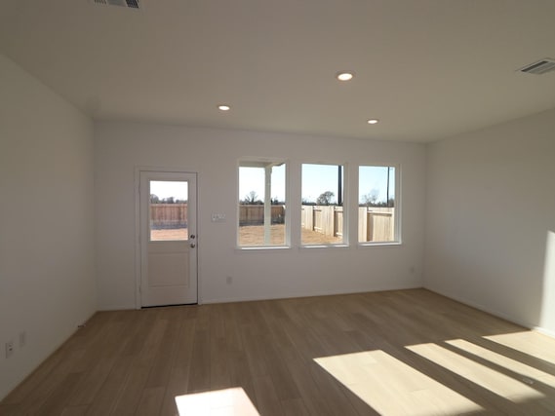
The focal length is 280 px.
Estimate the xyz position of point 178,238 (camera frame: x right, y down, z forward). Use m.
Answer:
(-1.51, 0.47, 4.43)

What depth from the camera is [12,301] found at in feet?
8.04

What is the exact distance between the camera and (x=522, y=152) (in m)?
3.65

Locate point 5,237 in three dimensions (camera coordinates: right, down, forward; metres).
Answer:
(-2.21, 0.24, 2.39)

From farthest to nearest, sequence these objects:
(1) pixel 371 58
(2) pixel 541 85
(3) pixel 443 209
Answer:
(3) pixel 443 209, (2) pixel 541 85, (1) pixel 371 58

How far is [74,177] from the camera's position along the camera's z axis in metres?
3.59

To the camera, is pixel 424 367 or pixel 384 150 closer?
pixel 424 367

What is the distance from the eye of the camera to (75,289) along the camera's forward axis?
3569 millimetres

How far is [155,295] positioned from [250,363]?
2240 millimetres

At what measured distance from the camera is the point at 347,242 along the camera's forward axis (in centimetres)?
506

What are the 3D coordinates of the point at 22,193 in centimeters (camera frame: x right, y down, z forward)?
(-226, -13, 261)

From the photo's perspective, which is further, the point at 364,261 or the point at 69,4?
the point at 364,261

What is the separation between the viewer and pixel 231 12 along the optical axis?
174 centimetres

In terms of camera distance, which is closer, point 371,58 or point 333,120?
point 371,58

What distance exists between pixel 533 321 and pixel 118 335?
5.16 metres

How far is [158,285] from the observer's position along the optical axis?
14.3 ft

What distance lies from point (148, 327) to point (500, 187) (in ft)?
16.9

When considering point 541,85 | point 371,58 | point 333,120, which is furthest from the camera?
point 333,120

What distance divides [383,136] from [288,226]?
229cm

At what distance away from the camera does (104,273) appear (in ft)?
13.8

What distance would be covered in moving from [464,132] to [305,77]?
3321 mm

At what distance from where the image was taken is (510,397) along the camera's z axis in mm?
2230

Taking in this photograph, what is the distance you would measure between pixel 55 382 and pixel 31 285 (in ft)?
2.91
